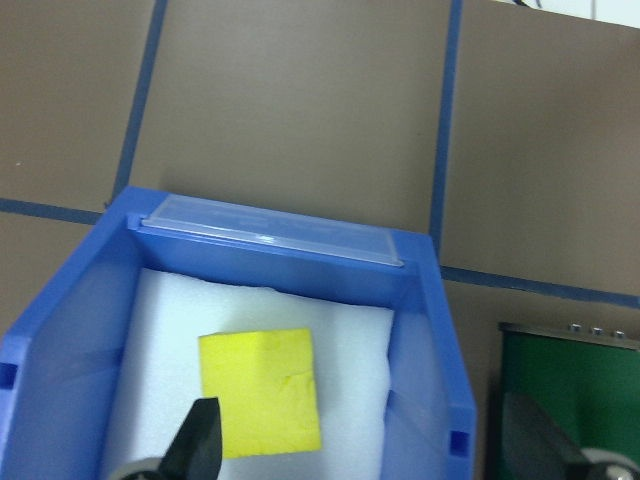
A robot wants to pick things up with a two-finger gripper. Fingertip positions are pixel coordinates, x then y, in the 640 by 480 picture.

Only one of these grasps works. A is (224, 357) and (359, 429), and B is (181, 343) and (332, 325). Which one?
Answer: B

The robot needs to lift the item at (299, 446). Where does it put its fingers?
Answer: [[192, 392], [332, 376]]

